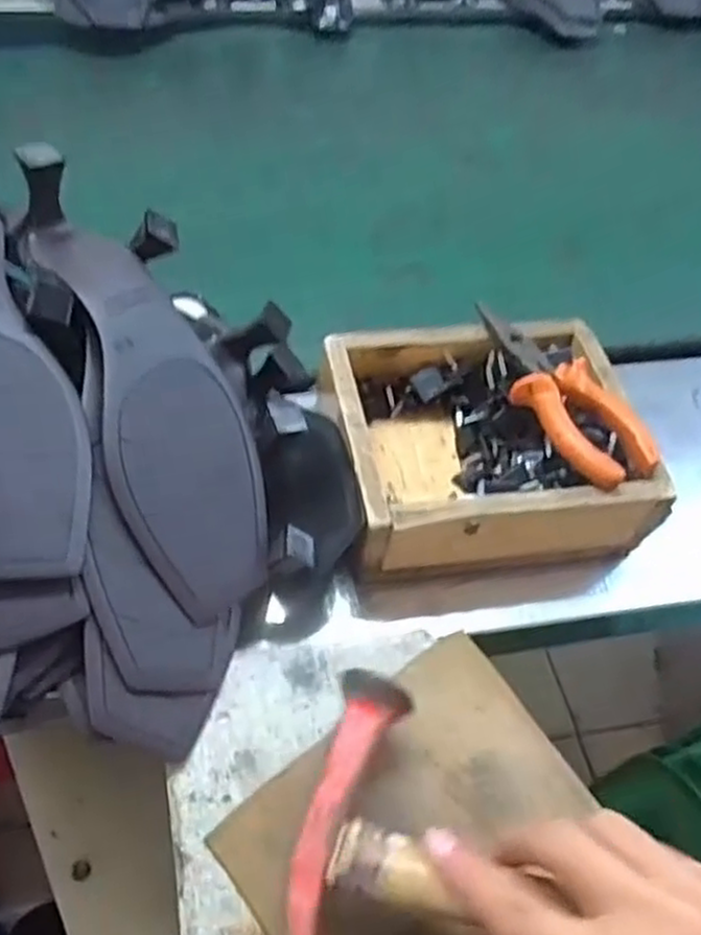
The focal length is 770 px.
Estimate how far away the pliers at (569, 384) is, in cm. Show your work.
Opposite edges: (478, 304), (637, 477)
Actual size parallel to the image plane ≈ 14.2 cm
Size in the image = √((637 − 478)² + (477 − 304)²) = 235 px
Distance = focal length × actual size / size in the image = 770 × 14.2 / 235 = 46.5 cm
